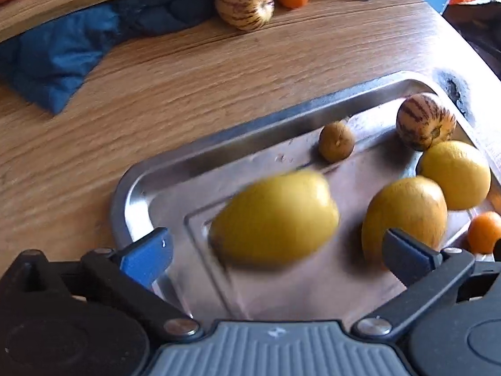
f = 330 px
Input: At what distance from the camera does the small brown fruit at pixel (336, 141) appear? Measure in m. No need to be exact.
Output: The camera is 0.23 m from the small brown fruit at pixel (336, 141).
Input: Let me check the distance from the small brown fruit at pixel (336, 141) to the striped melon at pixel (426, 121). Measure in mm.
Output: They're about 72 mm apart.
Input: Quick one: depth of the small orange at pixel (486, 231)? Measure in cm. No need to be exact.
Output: Maybe 21 cm.
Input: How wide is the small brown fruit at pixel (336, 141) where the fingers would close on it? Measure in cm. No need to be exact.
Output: About 3 cm across.
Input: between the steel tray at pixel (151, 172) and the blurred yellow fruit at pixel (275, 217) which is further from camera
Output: The steel tray is further away.
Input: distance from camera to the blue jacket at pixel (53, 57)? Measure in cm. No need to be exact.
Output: Depth: 21 cm.
